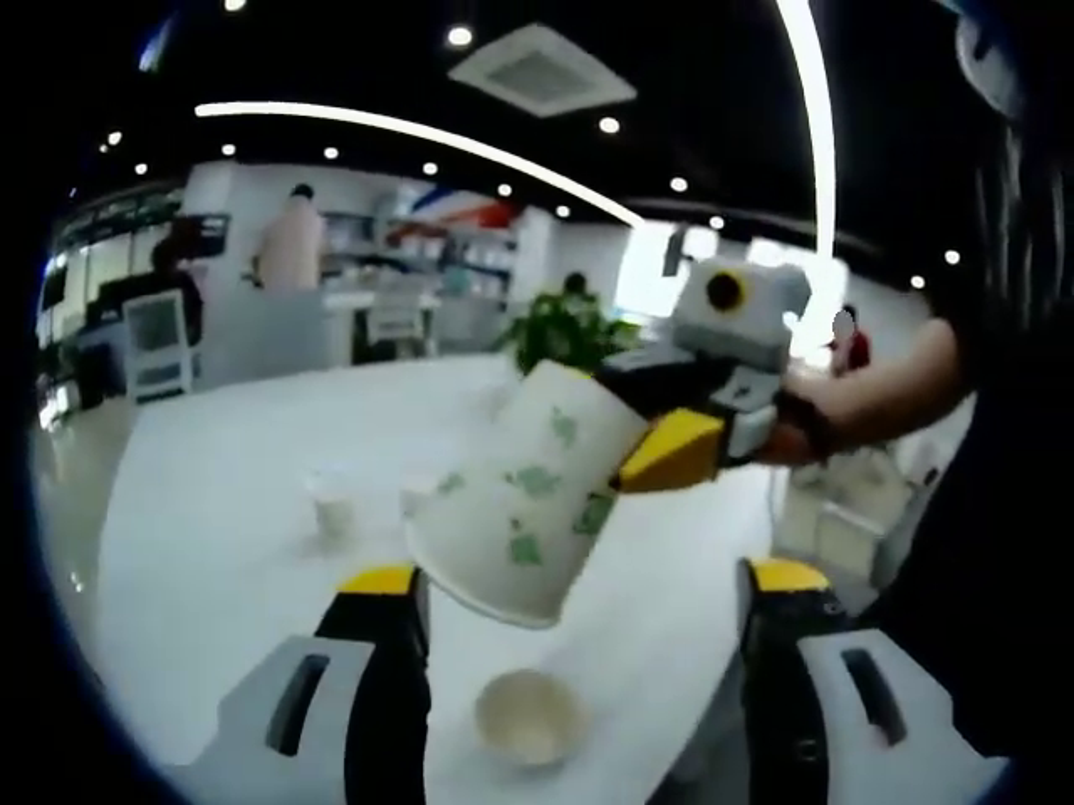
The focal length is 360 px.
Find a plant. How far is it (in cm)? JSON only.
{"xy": [564, 327], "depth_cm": 78.9}
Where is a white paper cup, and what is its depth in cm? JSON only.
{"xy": [531, 716], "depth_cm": 16.8}
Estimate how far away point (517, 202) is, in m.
5.507
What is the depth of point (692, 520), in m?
0.584
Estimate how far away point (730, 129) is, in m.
2.259
